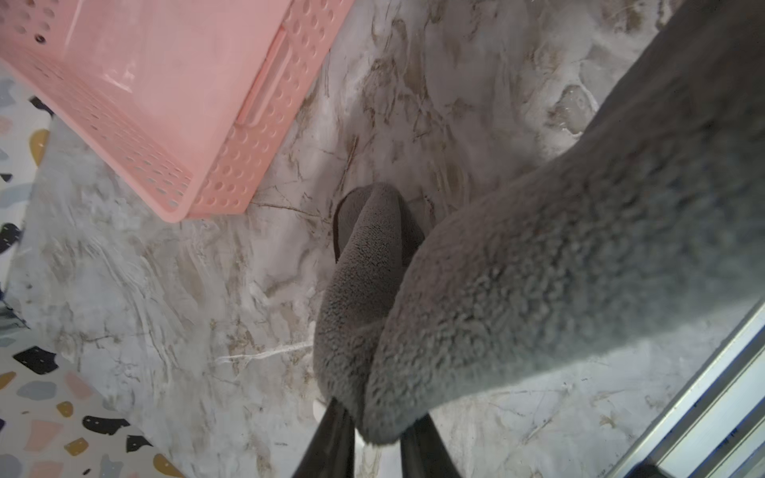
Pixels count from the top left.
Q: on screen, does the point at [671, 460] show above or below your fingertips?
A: below
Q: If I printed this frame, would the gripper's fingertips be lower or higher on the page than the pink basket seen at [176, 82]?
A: lower
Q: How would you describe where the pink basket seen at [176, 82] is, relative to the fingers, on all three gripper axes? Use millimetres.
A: left 220 mm, up 107 mm, forward 275 mm
